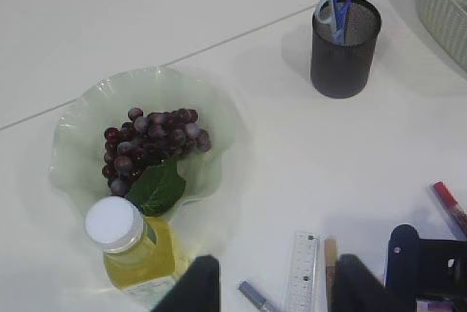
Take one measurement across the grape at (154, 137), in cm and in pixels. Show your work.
Physical size ≈ 13.3 cm
Edges: (103, 166), (197, 114)
Size in the image = √((197 − 103)² + (166 − 114)²) = 107 px
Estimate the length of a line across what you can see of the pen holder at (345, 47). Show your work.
Physical size ≈ 7.4 cm
Edges: (312, 46), (374, 48)
Size in the image = √((374 − 312)² + (48 − 46)²) = 62 px
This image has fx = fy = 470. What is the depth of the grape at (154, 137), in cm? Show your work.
Depth = focal length × physical size ÷ size in the image = 470 × 13.3 ÷ 107 = 58.4 cm
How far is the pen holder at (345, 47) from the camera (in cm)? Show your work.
Depth = focal length × physical size ÷ size in the image = 470 × 7.4 ÷ 62 = 56.1 cm
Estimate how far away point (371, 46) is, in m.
0.56
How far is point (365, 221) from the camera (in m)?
0.56
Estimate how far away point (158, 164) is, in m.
0.53
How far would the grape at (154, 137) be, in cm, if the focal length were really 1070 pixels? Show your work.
Depth = focal length × physical size ÷ size in the image = 1070 × 13.3 ÷ 107 = 133.0 cm
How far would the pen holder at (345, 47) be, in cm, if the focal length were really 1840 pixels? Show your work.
Depth = focal length × physical size ÷ size in the image = 1840 × 7.4 ÷ 62 = 219.6 cm
